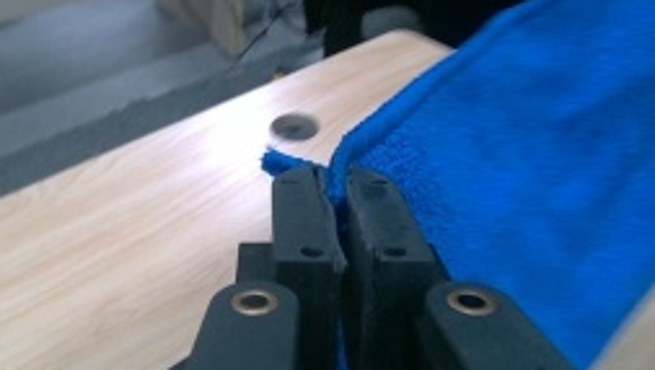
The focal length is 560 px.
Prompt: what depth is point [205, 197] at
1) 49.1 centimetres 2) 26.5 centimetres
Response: 1

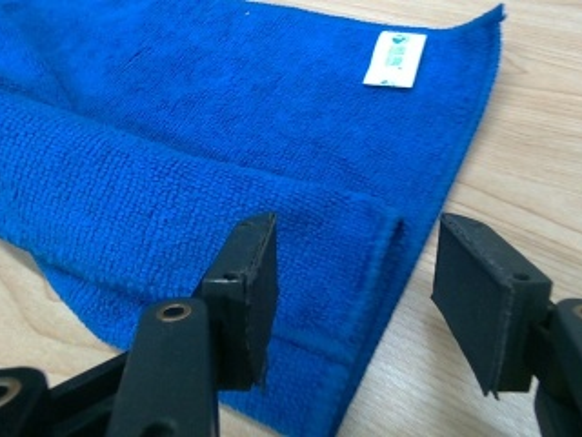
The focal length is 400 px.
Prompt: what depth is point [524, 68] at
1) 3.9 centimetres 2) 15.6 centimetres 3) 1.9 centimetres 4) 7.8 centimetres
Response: 2

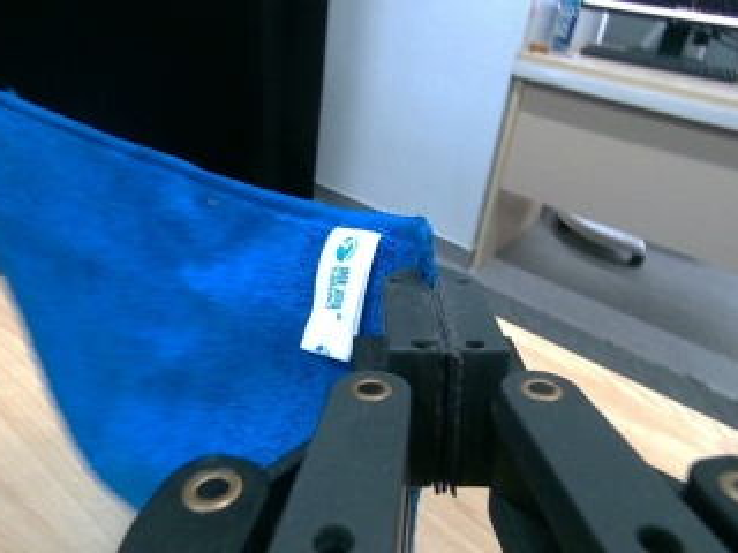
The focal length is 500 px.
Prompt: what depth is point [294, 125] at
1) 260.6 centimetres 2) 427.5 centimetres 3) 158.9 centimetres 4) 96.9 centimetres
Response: 3

